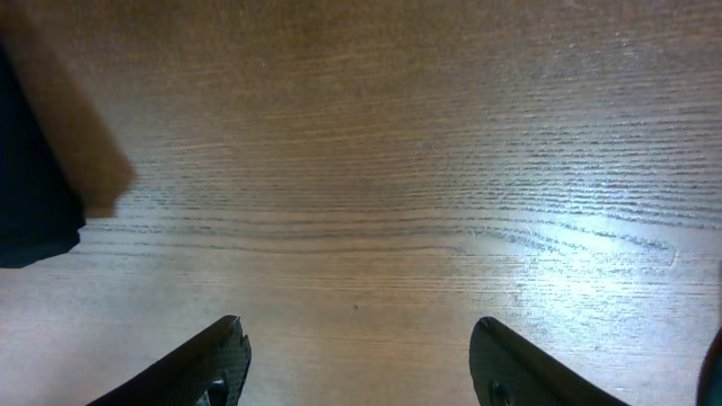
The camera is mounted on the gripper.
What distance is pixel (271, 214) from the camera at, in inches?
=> 8.1 in
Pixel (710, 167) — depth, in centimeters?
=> 15.6 cm
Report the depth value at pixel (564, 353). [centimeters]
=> 22.0 cm
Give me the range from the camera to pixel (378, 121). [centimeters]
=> 17.0 cm
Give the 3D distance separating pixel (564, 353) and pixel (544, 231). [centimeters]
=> 9.1 cm
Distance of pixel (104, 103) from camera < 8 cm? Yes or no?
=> no
